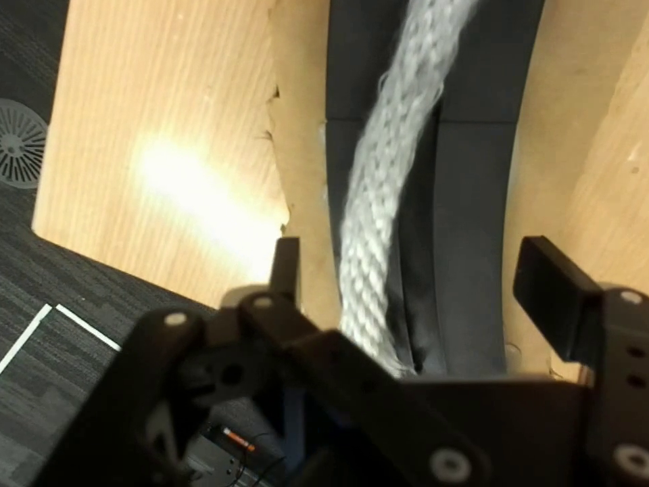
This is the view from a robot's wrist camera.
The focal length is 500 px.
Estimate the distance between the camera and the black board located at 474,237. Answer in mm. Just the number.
182
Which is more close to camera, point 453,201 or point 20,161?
point 453,201
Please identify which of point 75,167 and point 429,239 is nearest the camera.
point 429,239
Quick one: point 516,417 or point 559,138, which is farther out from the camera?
point 559,138
